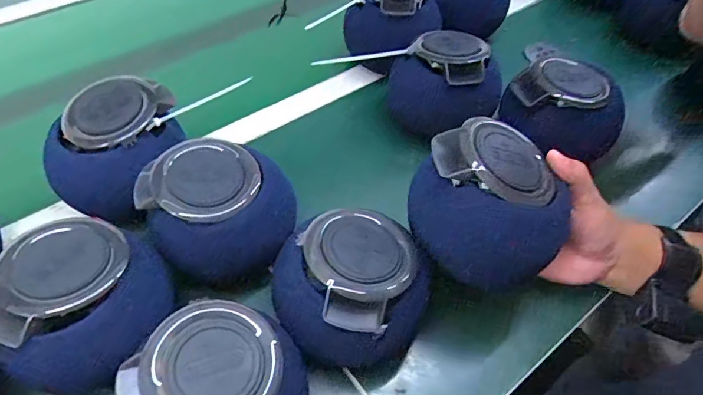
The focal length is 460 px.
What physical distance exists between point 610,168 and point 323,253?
1.364 feet

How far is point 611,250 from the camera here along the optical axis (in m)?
0.41

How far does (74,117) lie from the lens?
17.15 inches

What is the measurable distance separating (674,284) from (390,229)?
26.4cm

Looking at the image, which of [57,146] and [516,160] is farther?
[57,146]

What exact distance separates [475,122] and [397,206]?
0.24 m

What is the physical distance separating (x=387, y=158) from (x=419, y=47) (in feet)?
0.47

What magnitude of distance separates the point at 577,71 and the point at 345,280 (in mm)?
368

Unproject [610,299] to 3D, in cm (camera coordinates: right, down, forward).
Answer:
(24.5, 9.6, 43.3)

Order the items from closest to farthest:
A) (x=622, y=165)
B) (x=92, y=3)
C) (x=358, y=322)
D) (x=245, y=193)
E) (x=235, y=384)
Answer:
1. (x=235, y=384)
2. (x=358, y=322)
3. (x=245, y=193)
4. (x=622, y=165)
5. (x=92, y=3)

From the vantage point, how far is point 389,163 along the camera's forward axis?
60.2 cm

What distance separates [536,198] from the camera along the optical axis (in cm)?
35.8

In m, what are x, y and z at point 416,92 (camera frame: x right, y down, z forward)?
(0.078, -0.127, 0.552)

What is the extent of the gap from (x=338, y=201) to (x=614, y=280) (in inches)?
12.90

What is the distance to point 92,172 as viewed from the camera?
43.4 centimetres

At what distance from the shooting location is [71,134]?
17.00 inches

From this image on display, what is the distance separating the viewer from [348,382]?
0.40 metres

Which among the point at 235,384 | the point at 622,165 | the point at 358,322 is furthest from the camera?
the point at 622,165

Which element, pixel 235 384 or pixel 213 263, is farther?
pixel 213 263

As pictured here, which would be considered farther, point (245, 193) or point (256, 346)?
point (245, 193)

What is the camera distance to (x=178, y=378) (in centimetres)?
29.8

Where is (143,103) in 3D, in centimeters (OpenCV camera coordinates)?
(-20.8, -9.4, 45.8)

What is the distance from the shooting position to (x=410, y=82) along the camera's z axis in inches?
21.64
